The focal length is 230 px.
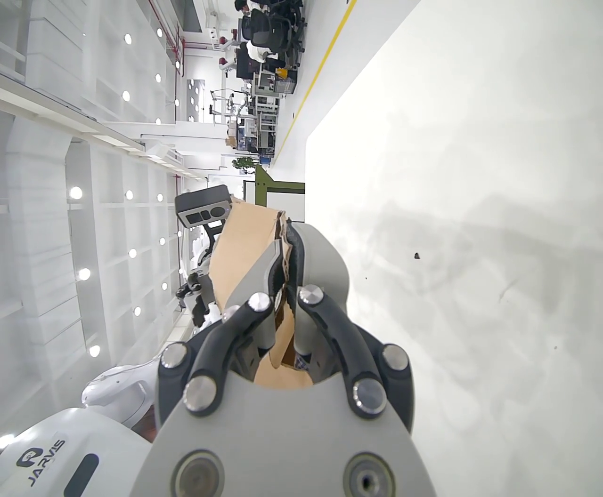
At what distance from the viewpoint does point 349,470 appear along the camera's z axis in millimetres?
42

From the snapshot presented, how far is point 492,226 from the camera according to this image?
0.528 ft

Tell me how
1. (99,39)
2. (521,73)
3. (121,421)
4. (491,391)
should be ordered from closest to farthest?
(521,73), (491,391), (121,421), (99,39)

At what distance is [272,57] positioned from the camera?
8.509 ft

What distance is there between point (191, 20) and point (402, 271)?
23.558 feet

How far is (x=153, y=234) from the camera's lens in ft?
17.913

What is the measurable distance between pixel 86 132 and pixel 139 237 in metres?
2.341

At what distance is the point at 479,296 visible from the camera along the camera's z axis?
0.562 ft

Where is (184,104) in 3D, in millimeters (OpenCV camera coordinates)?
(-2848, -3344, 5385)

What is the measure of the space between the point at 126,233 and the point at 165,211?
1432mm

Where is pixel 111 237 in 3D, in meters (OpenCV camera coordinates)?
(-3.742, -0.002, 4.259)

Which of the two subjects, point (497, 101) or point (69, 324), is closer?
point (497, 101)

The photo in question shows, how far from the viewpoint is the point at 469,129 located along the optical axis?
0.177 metres

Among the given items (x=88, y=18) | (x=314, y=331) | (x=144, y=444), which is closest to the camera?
(x=314, y=331)

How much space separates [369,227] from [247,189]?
1.473 m

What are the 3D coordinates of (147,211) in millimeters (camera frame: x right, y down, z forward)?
(-3686, -646, 5286)

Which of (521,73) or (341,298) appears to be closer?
(341,298)

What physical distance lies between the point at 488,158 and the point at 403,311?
186 mm

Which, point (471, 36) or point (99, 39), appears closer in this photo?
point (471, 36)

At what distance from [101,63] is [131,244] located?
353.6cm

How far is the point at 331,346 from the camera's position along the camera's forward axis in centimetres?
7.1

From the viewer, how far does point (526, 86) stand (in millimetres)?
130

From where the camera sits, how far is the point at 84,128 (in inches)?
133.94
